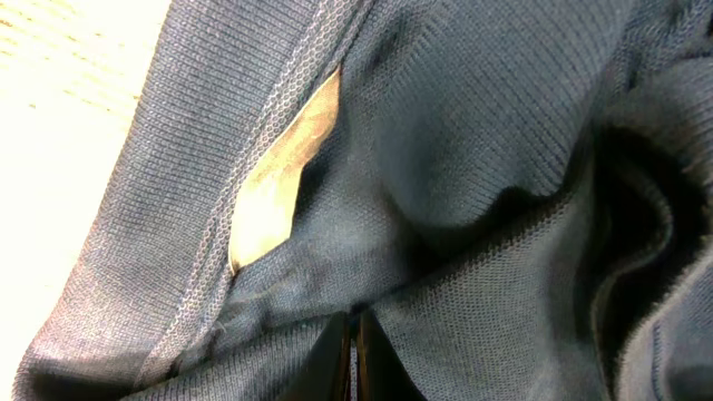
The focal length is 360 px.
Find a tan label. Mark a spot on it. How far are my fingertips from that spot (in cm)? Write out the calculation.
Where the fingertips would meet: pixel (353, 329), depth ≈ 9.5 cm
Tan label: pixel (265, 199), depth ≈ 8.2 cm
Ahead = object depth - fingertip depth = 8.2 - 9.5 = -1.3 cm
Right of the fingertips ≈ -2.0 cm
Down from the fingertips ≈ -3.4 cm
Total distance = sqrt(ahead^2 + right^2 + down^2) = sqrt((-1.3)^2 + (-2.0)^2 + (-3.4)^2) = 4.2 cm
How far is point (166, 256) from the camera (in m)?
0.085
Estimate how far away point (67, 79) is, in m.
0.079
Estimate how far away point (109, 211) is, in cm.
8.0
